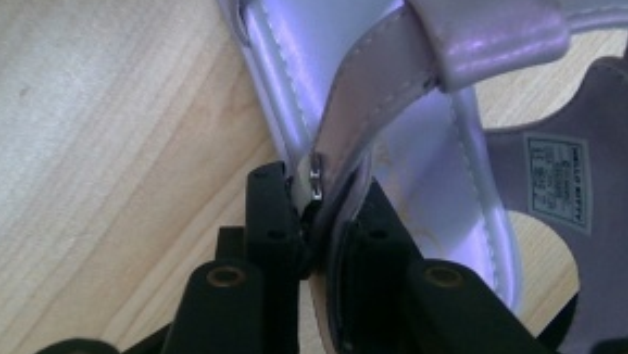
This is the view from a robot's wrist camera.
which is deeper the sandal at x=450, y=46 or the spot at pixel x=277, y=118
the spot at pixel x=277, y=118

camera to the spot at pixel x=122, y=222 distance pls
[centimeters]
about 13.3 centimeters

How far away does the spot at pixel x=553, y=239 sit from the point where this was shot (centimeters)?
about 16.0 centimeters

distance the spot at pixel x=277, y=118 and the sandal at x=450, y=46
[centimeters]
about 5.4 centimeters

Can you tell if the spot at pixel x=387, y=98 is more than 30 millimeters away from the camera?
yes

